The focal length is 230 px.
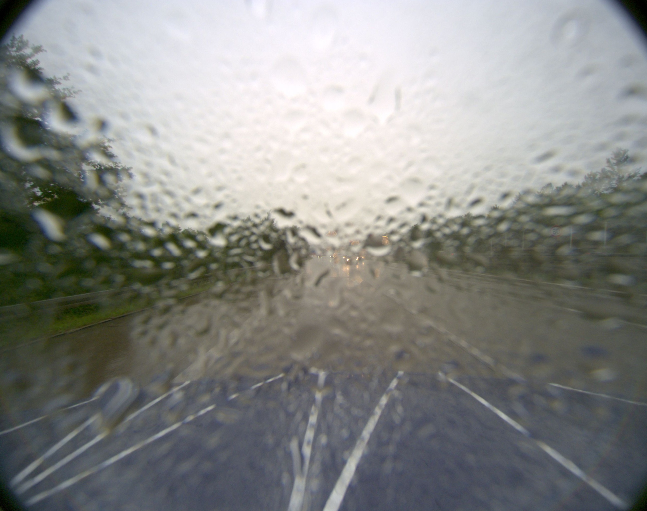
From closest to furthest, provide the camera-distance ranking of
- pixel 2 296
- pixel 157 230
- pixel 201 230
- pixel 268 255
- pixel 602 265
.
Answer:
pixel 2 296 → pixel 602 265 → pixel 268 255 → pixel 157 230 → pixel 201 230

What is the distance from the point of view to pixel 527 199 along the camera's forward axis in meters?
44.0

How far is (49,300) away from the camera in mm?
8514

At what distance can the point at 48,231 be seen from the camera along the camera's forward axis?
26.6 ft

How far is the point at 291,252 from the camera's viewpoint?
61.2m

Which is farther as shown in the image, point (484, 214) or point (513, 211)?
point (484, 214)

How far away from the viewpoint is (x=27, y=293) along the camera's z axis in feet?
24.2

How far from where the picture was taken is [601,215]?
101 feet

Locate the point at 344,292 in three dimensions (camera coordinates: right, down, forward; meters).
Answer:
(0.84, 1.44, 9.50)

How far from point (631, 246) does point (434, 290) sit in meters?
36.2

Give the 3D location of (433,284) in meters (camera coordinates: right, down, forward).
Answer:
(5.24, 1.27, 10.92)

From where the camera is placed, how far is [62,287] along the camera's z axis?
8783mm

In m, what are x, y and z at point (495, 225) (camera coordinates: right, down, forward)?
(36.85, -7.01, 49.06)

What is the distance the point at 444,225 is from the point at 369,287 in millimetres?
67619

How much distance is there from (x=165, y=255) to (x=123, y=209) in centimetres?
3878

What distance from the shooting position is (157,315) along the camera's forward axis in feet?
24.0

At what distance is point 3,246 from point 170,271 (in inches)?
1485

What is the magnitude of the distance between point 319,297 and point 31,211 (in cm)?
1192

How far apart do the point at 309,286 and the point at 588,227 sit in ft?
138

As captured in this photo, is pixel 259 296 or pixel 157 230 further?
pixel 157 230

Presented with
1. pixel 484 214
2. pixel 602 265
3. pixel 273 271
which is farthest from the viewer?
pixel 484 214

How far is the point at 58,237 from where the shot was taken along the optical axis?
322 inches

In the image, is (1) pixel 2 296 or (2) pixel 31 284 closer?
(1) pixel 2 296
